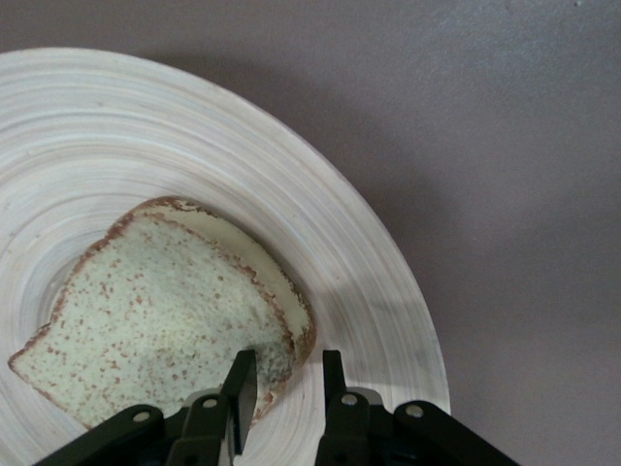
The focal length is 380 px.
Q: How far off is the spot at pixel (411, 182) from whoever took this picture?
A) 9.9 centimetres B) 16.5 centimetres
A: B)
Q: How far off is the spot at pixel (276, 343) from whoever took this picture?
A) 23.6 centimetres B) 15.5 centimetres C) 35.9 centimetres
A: B)
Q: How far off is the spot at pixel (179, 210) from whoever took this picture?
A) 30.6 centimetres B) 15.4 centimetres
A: B)
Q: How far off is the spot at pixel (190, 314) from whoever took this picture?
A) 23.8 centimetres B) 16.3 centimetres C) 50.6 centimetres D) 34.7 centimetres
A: B)
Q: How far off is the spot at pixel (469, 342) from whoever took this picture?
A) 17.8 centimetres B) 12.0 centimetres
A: A)
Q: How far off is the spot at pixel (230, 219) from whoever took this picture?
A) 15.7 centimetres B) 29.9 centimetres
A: A)
